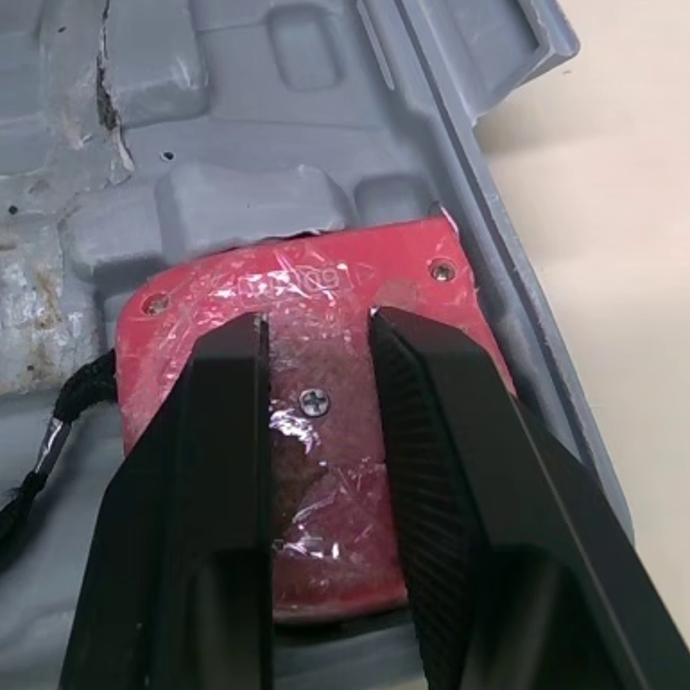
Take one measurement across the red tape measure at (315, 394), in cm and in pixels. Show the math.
Physical size ≈ 5.4 cm
Opposite edges: (289, 239), (352, 614)
Size in pixels = √((352 - 289)² + (614 - 239)²) = 380 px
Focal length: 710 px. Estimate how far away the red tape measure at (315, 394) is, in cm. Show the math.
Depth = focal length × physical size / size in pixels = 710 × 5.4 / 380 = 10.1 cm
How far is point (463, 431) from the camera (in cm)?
7.0
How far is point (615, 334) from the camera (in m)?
0.13
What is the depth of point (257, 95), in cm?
14.5
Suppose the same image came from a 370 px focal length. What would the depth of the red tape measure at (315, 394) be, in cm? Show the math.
Depth = focal length × physical size / size in pixels = 370 × 5.4 / 380 = 5.3 cm
